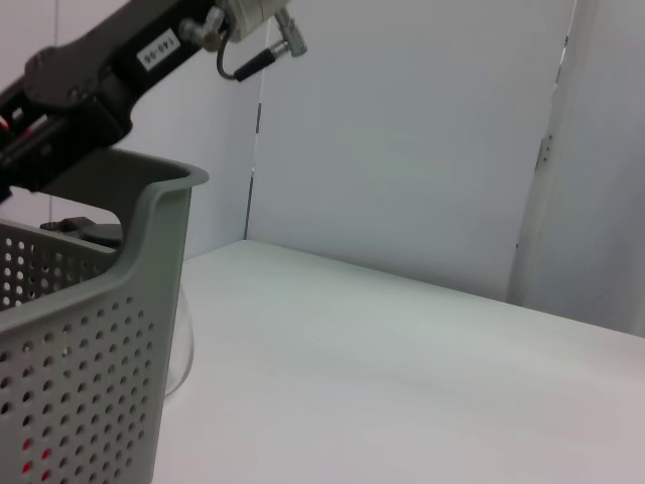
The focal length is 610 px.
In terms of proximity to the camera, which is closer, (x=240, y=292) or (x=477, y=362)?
(x=477, y=362)

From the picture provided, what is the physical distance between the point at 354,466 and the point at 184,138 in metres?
0.468

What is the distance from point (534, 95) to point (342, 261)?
0.343 meters

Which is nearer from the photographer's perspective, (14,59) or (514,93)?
(14,59)

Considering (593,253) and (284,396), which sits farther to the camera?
(593,253)

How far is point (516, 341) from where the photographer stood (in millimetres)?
686

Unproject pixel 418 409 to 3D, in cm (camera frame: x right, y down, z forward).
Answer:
(8.4, 13.4, 50.3)

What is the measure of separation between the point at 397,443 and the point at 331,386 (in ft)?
0.279

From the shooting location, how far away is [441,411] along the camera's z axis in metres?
0.505

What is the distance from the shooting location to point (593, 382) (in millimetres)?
608

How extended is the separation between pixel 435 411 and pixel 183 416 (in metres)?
0.202

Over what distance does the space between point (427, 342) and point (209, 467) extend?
316 mm

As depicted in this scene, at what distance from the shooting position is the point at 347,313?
696 mm

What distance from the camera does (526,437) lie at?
1.595 feet

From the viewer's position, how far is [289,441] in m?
0.433

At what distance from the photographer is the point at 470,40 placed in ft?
2.615

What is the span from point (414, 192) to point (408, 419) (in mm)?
433

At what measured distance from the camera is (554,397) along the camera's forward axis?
0.562 meters

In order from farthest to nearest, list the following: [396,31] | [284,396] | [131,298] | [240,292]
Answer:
[396,31]
[240,292]
[284,396]
[131,298]

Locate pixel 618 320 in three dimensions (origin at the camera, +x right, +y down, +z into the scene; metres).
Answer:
(0.397, 0.097, 0.815)

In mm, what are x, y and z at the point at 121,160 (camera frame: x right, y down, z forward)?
(-112, -49, 357)

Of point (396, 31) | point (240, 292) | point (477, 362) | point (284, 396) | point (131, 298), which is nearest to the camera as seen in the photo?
point (131, 298)

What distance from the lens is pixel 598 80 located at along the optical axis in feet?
2.511
